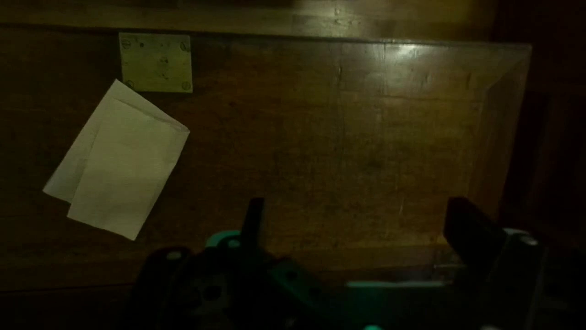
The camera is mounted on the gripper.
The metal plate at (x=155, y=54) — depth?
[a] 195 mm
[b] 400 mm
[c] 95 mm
b
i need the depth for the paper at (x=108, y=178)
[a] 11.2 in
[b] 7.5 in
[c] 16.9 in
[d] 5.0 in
c
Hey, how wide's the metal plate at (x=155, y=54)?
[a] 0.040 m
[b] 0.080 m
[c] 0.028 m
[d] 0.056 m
b
